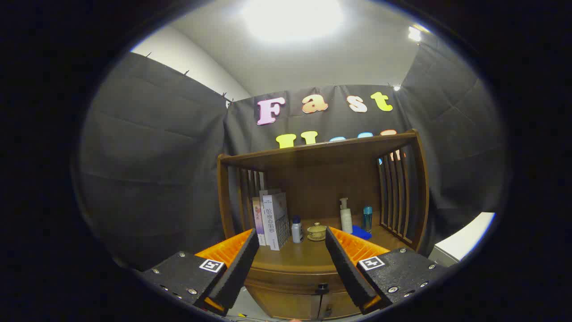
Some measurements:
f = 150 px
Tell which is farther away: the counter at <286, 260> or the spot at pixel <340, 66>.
The spot at pixel <340, 66>
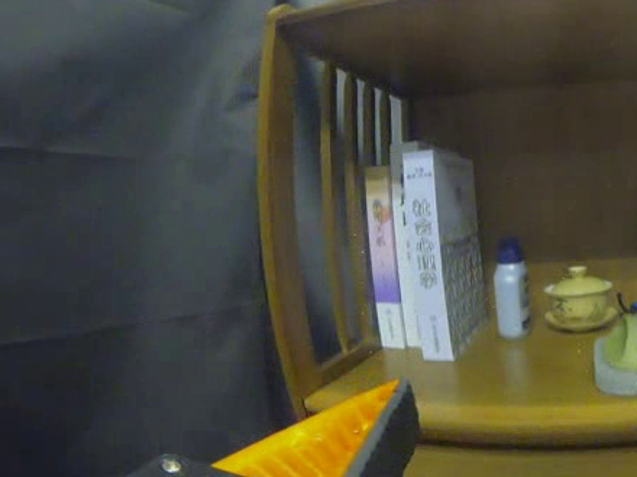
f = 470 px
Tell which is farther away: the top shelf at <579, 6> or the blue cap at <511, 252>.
The blue cap
